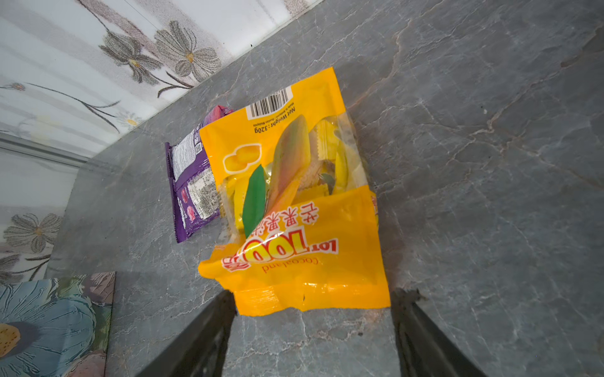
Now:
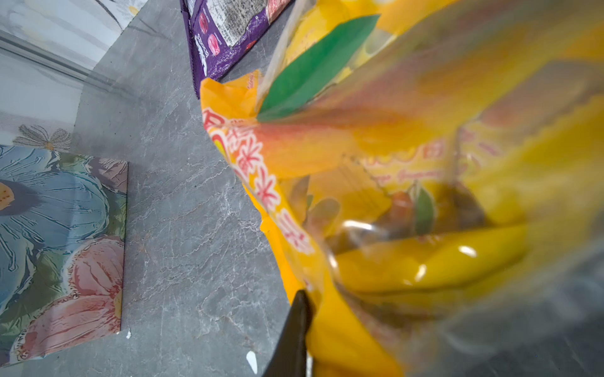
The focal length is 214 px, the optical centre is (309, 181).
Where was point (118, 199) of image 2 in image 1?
[104, 312]
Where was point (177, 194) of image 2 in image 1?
[156, 319]
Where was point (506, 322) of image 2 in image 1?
out of view
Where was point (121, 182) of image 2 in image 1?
[109, 294]
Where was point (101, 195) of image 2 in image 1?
[90, 313]
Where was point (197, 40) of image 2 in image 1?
[179, 202]
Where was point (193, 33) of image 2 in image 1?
[176, 194]
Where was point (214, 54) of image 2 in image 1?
[191, 219]
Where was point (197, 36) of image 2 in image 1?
[179, 200]
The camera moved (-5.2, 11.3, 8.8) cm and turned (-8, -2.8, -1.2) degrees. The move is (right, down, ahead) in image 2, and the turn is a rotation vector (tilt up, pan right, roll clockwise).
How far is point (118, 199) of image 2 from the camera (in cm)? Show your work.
Same point in image 1: (104, 312)
Lens distortion: small, but non-square pixels can throw off triangulation
Depth by eye: about 28.5 cm
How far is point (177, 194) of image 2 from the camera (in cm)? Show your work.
Same point in image 1: (156, 319)
Lens distortion: small, but non-square pixels can throw off triangulation
Depth by eye: about 22.6 cm
